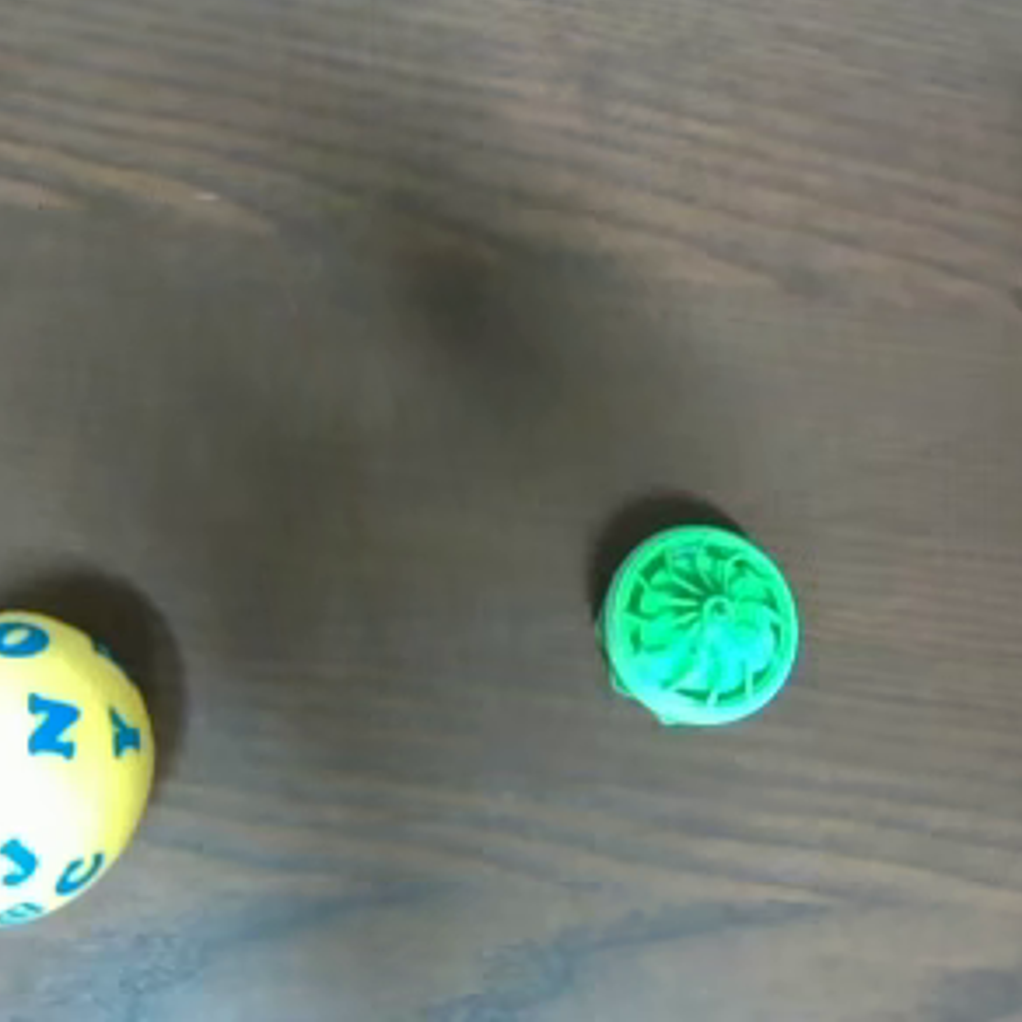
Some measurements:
**Question:** If the green round toy were packed so it is in the same image column as the lettered ball, would that mean pushing it right?
**Answer:** no

**Question:** After rotating the image 360 degrees, does the lettered ball appear to the left of the green round toy?
**Answer:** yes

